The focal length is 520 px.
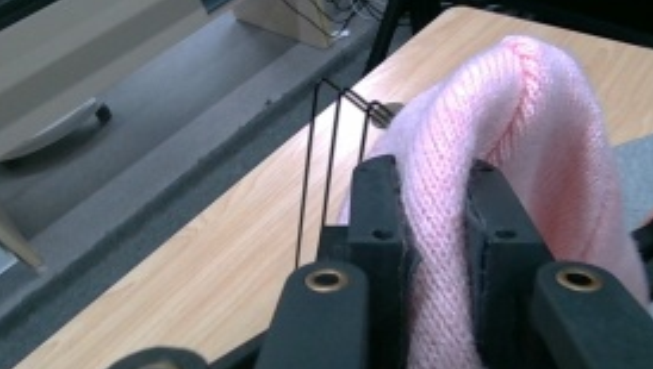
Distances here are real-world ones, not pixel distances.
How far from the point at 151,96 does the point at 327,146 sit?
150.8cm

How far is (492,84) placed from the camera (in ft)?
0.34

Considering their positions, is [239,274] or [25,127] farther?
[25,127]

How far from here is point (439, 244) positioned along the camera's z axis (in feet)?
0.29

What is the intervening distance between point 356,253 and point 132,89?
2109mm

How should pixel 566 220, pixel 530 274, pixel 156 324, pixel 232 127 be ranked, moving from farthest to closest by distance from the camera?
pixel 232 127 > pixel 156 324 > pixel 566 220 > pixel 530 274

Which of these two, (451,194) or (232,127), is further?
(232,127)

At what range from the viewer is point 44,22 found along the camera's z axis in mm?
1265

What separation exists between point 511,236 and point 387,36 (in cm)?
160.0

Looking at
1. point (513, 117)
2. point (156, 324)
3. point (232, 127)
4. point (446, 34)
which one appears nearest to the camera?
point (513, 117)

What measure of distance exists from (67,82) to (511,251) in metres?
1.47

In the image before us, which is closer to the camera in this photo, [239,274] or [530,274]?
[530,274]

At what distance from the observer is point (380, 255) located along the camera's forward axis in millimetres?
79

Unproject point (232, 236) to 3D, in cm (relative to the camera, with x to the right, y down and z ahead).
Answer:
(-9.8, 5.5, 55.8)

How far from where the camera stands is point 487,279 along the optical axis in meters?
0.08

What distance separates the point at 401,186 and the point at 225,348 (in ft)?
1.35

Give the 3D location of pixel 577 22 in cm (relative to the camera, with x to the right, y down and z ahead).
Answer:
(78.9, -50.9, 154.3)

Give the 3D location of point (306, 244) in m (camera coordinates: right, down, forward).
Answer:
(-0.019, 0.059, 0.523)

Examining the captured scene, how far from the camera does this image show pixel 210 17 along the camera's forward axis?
61.14 inches

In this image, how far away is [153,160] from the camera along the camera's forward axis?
65.92 inches

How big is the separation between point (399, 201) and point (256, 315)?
0.42 meters

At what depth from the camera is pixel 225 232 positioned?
1.859 ft

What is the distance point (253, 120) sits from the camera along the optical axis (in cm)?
169.4
